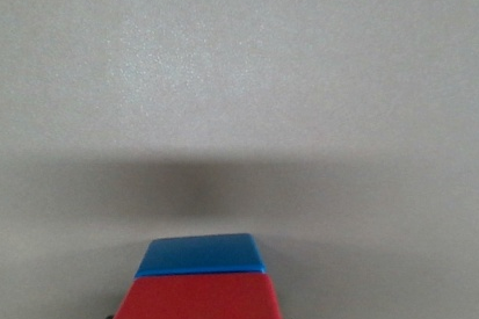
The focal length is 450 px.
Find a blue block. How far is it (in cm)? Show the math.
Location: (233, 252)
Endpoints: (144, 257), (258, 252)
Size in pixels = √((258 - 144)² + (257 - 252)²) = 114 px
Real size ≈ 4.7 cm
Distance = focal length × real size / size in pixels = 450 × 4.7 / 114 = 18.6 cm
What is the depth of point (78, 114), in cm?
20.2
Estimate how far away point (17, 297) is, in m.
0.211
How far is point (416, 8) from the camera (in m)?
0.206
